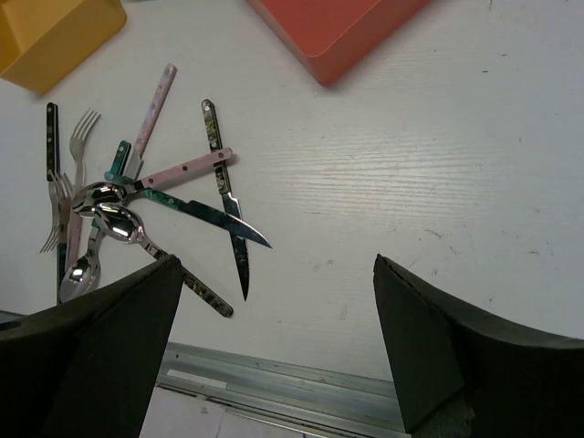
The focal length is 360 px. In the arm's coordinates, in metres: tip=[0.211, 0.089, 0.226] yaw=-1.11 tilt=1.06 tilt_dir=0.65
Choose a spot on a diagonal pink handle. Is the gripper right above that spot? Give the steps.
Diagonal pink handle: at (193, 166)
Where the gripper would land: (354, 270)
Gap right in the image ≈ -0.176 m
Gap up in the image ≈ 0.114 m
Image right, in the arm's axes = (cos(yaw), sin(yaw)) = (cos(-1.11), sin(-1.11)) = (0.445, -0.896)
Image up, in the arm's axes = (-sin(yaw), cos(yaw)) = (0.896, 0.445)
Move = gap right × image right + gap up × image up = -0.176 × (0.445, -0.896) + 0.114 × (0.896, 0.445) = (0.024, 0.208) m
Target = tip + move = (0.211, 0.089) + (0.024, 0.208) = (0.235, 0.297) m
Length of the move = √(0.024² + 0.208²) = 0.209 m
Lined up (within 0.02 m)? 0.209 ≥ 0.02, so no
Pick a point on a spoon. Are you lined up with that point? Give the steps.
Spoon: at (116, 219)
Where the gripper would land: (354, 270)
Gap right in the image ≈ -0.276 m
Gap up in the image ≈ 0.056 m
Image right, in the arm's axes = (cos(yaw), sin(yaw)) = (cos(-1.11), sin(-1.11)) = (0.445, -0.896)
Image up, in the arm's axes = (-sin(yaw), cos(yaw)) = (0.896, 0.445)
Move = gap right × image right + gap up × image up = -0.276 × (0.445, -0.896) + 0.056 × (0.896, 0.445) = (-0.073, 0.272) m
Target = tip + move = (0.211, 0.089) + (-0.073, 0.272) = (0.138, 0.361) m
Length of the move = √((-0.073)² + 0.272²) = 0.282 m
Lined up (within 0.02 m)? 0.282 ≥ 0.02, so no
